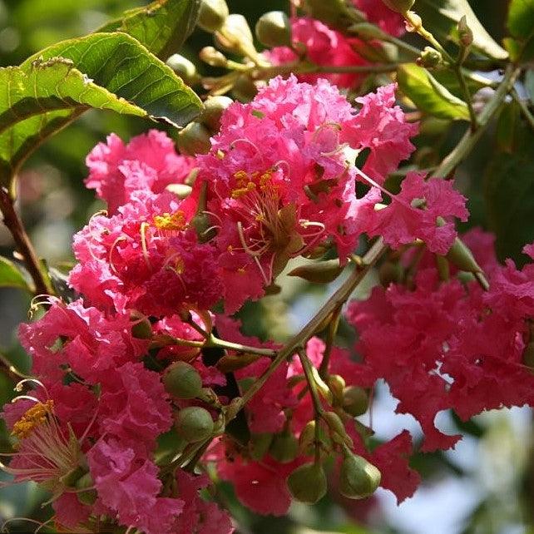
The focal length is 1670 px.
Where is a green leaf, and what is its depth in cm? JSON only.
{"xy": [430, 93], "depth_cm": 40.9}
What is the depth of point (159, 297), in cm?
35.1
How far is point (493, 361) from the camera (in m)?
0.37
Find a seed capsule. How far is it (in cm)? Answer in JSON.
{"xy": [308, 482], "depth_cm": 36.2}
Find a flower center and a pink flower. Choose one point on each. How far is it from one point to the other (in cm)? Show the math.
Flower center: at (32, 419), depth ≈ 34.9 cm
Pink flower: at (292, 176), depth ≈ 35.4 cm
Gap in the image plane ≈ 7.4 cm
Depth gap = 35.4 - 34.9 = 0.5 cm
Distance = √(gap in the image plane² + depth gap²) = √(7.4² + 0.5²) = 7.4 cm
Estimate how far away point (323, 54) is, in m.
0.46
